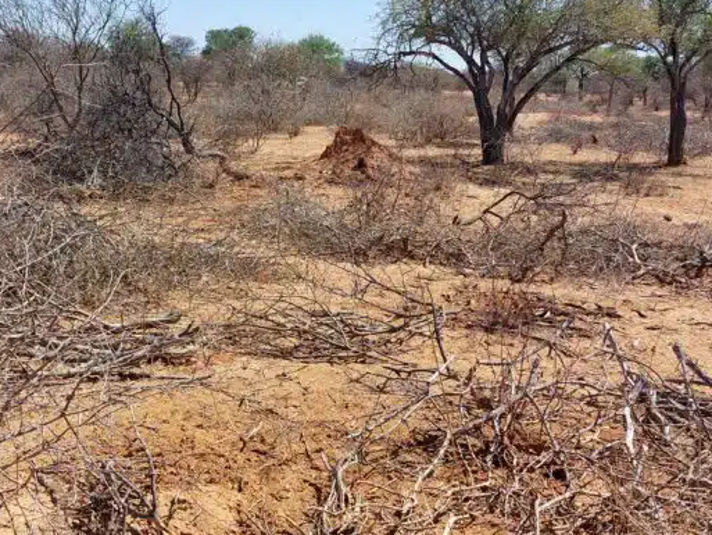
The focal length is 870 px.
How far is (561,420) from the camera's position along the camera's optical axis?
455cm

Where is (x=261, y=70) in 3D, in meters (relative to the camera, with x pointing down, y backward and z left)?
(-6.50, -28.43, 3.13)

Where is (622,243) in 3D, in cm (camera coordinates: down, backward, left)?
(-24, -887, -264)

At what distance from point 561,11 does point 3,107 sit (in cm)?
1046

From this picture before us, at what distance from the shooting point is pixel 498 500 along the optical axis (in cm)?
389

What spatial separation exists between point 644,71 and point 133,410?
25451mm

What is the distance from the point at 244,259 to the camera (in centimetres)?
776

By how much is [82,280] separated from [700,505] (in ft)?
16.3

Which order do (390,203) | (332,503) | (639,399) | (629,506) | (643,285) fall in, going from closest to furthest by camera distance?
(629,506), (332,503), (639,399), (643,285), (390,203)

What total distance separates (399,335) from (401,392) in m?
1.15

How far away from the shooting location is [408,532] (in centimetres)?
364

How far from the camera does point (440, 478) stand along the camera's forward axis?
13.6ft

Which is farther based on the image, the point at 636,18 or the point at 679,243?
the point at 636,18

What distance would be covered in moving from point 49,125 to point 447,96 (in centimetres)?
1737

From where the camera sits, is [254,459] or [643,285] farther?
[643,285]

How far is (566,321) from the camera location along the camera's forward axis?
650 cm

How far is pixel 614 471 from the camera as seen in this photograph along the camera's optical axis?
3.74 m

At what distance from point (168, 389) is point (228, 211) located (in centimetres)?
619

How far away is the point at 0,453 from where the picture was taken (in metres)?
3.88

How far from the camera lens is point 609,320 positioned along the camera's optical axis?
273 inches

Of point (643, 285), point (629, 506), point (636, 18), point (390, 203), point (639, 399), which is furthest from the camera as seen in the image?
point (636, 18)

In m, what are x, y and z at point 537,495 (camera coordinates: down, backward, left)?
(0.94, -3.68, -0.75)

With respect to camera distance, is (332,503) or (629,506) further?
(332,503)
